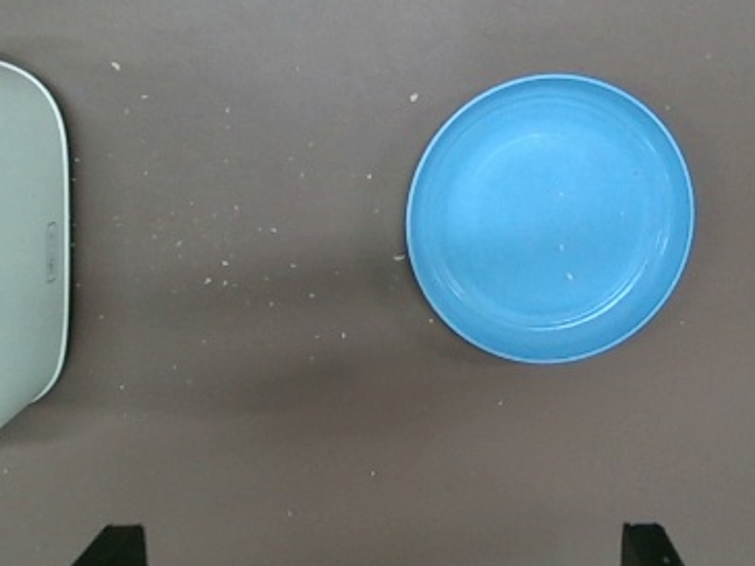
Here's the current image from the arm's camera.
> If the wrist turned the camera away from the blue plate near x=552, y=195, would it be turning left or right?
left
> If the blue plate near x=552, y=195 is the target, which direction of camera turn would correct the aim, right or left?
right
